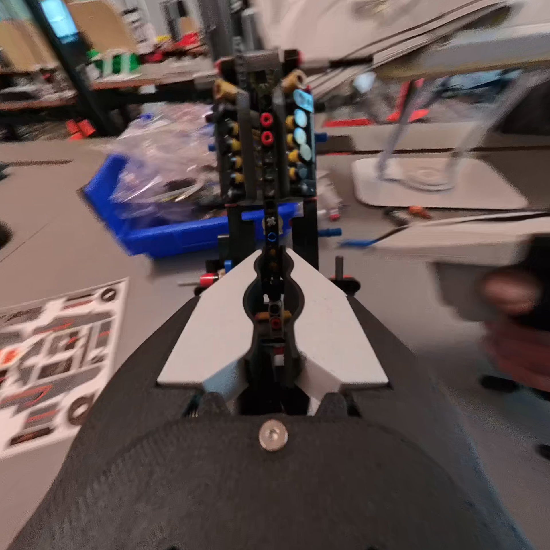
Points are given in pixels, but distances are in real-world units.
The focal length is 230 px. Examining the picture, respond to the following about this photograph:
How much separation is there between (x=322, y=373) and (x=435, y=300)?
8.92 inches

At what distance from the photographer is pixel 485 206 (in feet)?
1.081

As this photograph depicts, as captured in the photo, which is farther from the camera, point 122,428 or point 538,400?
point 538,400

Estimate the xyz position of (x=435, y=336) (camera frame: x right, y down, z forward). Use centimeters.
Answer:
(14.7, 5.6, 21.1)

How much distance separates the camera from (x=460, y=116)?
2.754 meters

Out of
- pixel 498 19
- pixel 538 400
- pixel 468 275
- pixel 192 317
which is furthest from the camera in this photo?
pixel 498 19

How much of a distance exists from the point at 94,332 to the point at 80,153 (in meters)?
0.614

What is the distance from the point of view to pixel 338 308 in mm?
88

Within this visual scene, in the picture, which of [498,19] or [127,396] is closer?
[127,396]

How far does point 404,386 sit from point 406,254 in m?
0.087

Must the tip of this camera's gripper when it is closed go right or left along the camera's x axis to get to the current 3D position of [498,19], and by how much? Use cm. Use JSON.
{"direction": "right", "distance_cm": 21.0}

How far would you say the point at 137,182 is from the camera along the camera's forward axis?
0.265 m

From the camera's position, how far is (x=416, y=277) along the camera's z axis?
25.7 cm

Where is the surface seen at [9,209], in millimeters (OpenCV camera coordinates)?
(-489, -120, 425)

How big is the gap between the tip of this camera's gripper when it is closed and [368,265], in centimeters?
16.5

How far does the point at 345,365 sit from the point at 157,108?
18.88 inches

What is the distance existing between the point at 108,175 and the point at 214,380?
29.7 centimetres

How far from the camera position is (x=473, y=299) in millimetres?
129

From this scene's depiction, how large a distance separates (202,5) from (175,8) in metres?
2.418

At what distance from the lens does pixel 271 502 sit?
4.1 cm

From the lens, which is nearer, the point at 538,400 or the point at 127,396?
the point at 127,396

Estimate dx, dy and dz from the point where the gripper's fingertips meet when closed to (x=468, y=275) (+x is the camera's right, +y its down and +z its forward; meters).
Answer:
(0.105, 0.016, -0.027)

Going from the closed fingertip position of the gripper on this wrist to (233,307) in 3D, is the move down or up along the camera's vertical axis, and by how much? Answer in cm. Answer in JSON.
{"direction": "down", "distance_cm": 2.8}

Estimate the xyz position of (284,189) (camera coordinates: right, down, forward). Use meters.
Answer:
(0.005, -0.045, 0.121)

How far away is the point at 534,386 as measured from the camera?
0.144 metres

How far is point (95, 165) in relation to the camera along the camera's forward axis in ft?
1.755

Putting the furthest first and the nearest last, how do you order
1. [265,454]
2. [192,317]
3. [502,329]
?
[502,329] → [192,317] → [265,454]
